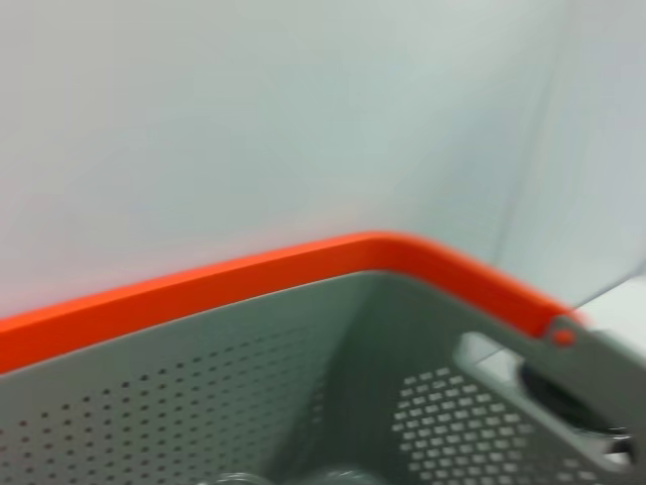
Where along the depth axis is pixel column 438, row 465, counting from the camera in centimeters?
41.3 cm
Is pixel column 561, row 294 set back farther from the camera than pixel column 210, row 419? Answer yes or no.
yes
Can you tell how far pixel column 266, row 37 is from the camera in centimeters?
28.9 cm
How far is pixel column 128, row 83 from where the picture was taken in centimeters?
25.9 cm
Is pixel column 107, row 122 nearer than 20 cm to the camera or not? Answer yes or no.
no
